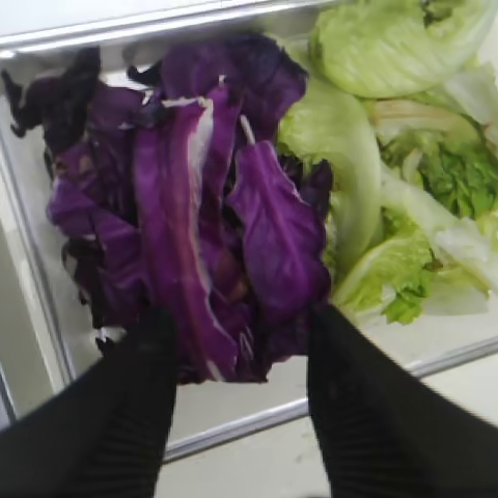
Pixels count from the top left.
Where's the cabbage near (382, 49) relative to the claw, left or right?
right

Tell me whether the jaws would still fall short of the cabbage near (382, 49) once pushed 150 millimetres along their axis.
no

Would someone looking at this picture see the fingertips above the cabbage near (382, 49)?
no

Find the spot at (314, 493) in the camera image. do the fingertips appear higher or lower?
higher

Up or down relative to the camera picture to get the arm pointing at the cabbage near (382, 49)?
up

